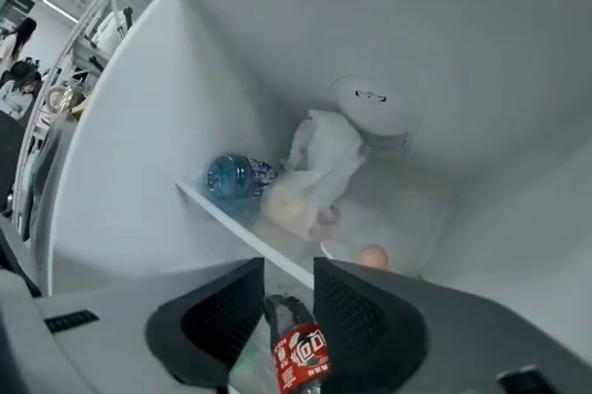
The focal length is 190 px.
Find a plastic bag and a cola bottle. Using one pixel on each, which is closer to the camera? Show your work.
Plastic bag: pixel (326, 149), depth ≈ 26.5 cm
Cola bottle: pixel (298, 340), depth ≈ 20.8 cm
Depths: 20.8 < 26.5
Closer to the camera: cola bottle
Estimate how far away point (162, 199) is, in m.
0.257
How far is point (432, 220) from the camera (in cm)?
33.9
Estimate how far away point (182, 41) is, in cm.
19.6
